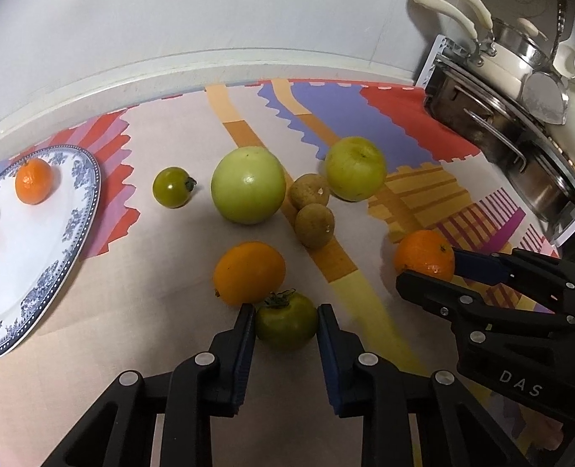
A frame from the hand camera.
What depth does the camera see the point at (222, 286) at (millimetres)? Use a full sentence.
The z-distance from the camera to the point at (222, 286) is 117 mm.

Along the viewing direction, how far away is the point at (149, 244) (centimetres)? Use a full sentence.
The point at (149, 244) is at a depth of 15 cm.

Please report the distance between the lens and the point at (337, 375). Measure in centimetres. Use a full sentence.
The z-distance from the camera to the point at (337, 375) is 7 cm.

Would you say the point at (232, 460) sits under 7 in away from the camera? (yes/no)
Yes

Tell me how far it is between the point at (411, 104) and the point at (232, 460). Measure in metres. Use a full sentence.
In the real scene, the point at (411, 104) and the point at (232, 460) are separated by 0.53 m, point to point.

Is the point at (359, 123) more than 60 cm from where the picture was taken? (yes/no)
No

